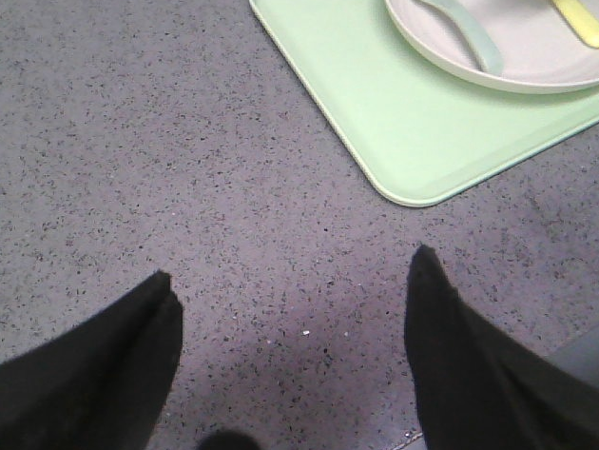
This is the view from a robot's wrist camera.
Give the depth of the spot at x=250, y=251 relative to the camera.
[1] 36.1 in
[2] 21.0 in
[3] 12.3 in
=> 3
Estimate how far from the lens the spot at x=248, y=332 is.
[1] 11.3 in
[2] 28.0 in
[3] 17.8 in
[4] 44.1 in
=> 1
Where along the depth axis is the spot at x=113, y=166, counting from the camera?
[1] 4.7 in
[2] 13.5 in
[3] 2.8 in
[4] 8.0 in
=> 2
